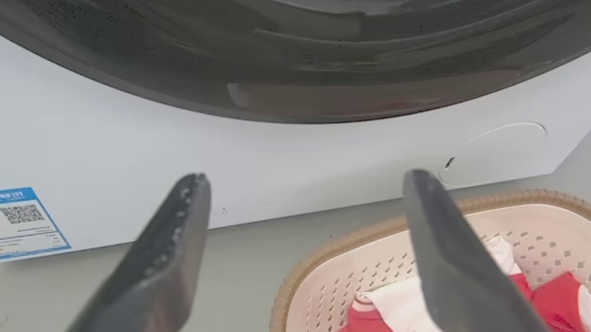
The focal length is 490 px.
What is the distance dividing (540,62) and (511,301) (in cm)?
29.4

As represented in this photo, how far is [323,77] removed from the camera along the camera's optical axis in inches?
12.53

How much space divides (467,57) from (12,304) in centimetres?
47.3

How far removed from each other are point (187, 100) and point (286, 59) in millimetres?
66

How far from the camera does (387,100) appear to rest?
335mm

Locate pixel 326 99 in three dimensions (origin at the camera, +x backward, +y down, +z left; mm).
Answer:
(-328, -44, -21)

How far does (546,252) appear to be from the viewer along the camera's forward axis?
43.8 centimetres

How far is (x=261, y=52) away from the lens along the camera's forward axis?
0.979ft

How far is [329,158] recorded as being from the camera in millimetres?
451

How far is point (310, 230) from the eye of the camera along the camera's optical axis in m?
0.542

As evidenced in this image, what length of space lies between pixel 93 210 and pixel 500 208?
357mm

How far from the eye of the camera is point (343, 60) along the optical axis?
0.312 m

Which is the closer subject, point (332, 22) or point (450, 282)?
point (450, 282)

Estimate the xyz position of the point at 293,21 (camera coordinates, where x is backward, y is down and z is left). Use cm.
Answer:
(-29.3, -8.7, 0.1)

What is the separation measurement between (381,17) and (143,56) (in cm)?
14.3

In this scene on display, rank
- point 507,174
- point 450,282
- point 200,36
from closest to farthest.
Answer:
1. point 450,282
2. point 200,36
3. point 507,174

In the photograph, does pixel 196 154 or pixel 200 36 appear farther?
pixel 196 154

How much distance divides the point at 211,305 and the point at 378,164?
21.6 cm

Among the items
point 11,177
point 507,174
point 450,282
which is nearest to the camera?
point 450,282

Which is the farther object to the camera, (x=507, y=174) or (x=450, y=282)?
(x=507, y=174)

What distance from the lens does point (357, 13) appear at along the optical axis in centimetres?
29.8

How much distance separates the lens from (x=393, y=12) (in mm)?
299

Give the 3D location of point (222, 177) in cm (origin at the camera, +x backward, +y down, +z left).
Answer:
(-43.9, 1.0, 6.5)
